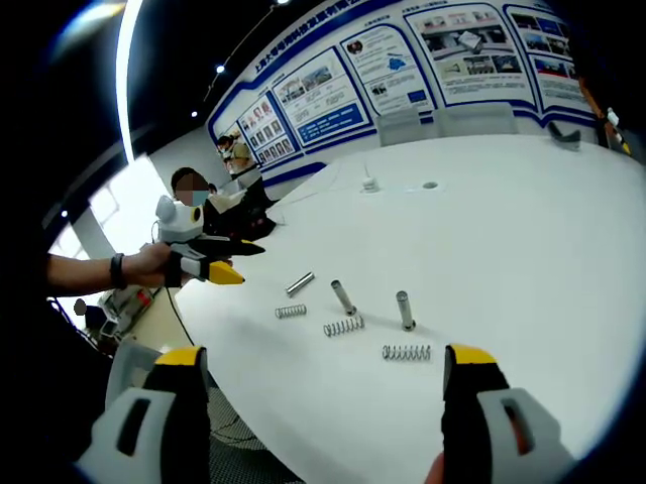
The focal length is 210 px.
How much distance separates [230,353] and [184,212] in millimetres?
240

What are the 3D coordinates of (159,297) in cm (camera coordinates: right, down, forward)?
(-314.1, 90.8, 301.7)

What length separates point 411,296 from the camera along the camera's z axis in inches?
10.07

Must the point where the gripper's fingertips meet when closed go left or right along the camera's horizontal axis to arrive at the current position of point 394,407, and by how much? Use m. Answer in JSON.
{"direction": "right", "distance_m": 0.060}

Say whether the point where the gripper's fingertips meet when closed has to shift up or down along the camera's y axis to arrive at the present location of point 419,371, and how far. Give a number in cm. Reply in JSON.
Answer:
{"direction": "down", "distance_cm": 6.1}

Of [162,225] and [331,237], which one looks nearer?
[162,225]

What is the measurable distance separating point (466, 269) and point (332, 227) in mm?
327

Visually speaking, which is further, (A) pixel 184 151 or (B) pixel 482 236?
(A) pixel 184 151

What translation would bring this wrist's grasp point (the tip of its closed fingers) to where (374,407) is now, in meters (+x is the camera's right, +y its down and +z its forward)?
(0.043, 0.093, 0.037)

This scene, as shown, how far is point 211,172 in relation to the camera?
4039mm

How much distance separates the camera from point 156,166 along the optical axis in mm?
3054

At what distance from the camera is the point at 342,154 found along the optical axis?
2.551 meters

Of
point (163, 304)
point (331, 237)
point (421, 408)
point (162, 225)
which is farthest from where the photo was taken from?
point (163, 304)

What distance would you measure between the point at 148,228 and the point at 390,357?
4574 mm

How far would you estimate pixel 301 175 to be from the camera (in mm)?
3243

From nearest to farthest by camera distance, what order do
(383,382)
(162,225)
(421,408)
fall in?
(421,408)
(383,382)
(162,225)

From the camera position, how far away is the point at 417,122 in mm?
1542

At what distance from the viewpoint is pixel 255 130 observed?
3.050 meters

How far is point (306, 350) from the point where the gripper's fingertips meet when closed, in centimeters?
15.2

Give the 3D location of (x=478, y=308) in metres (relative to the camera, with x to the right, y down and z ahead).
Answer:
(0.176, 0.067, 0.193)

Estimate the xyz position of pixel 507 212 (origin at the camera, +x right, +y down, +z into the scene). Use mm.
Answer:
(327, -68, 278)

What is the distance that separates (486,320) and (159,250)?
1.457 ft

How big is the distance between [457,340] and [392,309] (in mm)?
96

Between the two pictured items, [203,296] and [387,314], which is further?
[203,296]

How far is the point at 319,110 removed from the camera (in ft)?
7.305

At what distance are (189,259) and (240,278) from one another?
0.078m

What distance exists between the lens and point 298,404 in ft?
0.634
